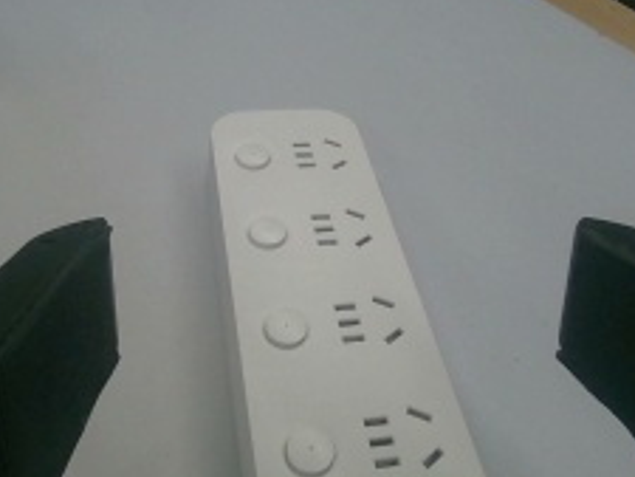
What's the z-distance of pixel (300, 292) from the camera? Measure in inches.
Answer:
8.6 in.
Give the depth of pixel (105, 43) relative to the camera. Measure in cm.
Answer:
34.8 cm.
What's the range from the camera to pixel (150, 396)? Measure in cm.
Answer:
21.7 cm.
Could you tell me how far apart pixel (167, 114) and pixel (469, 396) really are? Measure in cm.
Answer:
20.0 cm.
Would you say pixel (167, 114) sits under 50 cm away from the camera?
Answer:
Yes.
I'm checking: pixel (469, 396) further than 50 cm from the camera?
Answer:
No.
